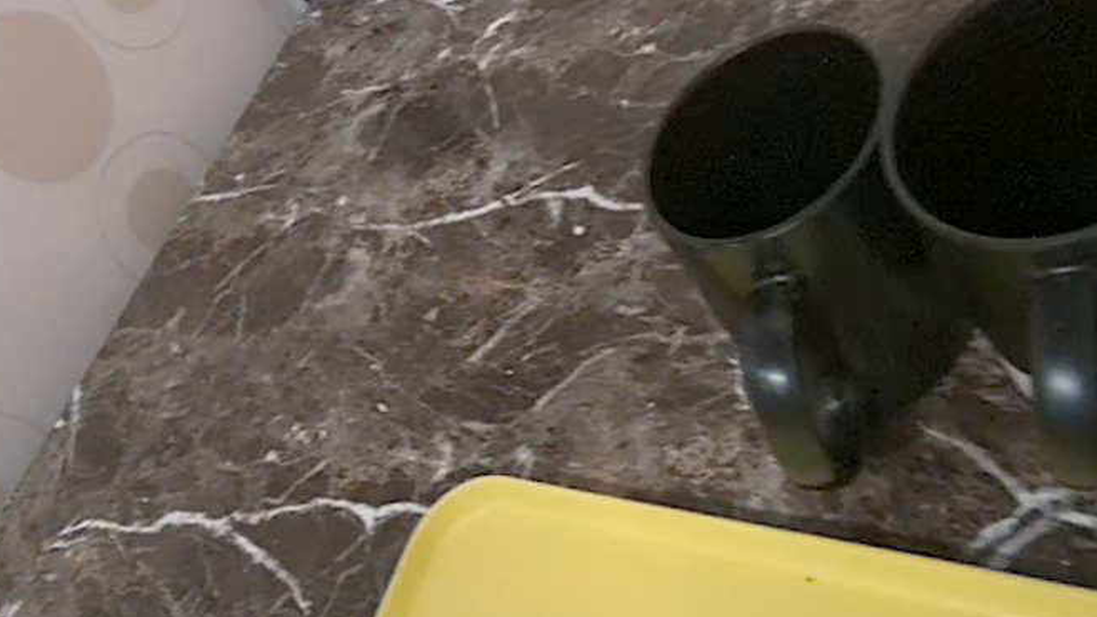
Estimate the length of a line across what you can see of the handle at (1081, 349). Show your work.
Actual size ≈ 4.9 cm
Edges: (1078, 265), (1087, 488)
Apparent size = √((1087 - 1078)² + (488 - 265)²) = 223 px
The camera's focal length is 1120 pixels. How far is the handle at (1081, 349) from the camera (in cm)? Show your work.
Distance from the camera = focal length · actual size / apparent size = 1120 · 4.9 / 223 = 24.6 cm
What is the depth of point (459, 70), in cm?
65.2
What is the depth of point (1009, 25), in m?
0.31
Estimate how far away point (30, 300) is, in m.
0.76
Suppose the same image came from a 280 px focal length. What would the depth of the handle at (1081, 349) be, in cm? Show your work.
Distance from the camera = focal length · actual size / apparent size = 280 · 4.9 / 223 = 6.2 cm
